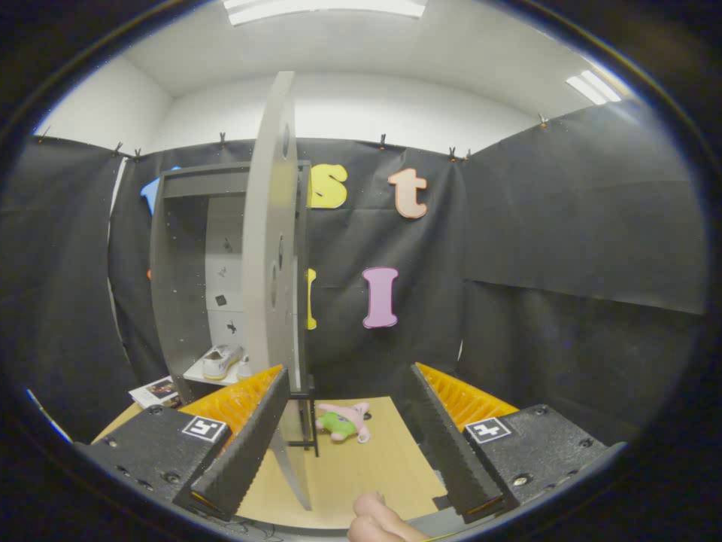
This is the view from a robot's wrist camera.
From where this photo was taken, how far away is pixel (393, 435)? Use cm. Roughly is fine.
Depth: 67 cm.

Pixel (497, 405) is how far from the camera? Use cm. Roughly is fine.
Close to 9 cm.

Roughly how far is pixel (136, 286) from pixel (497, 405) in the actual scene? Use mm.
About 1333 mm apart.

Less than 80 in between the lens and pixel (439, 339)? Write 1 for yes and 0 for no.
1

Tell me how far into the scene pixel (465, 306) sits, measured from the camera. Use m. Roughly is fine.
It's 1.18 m away.

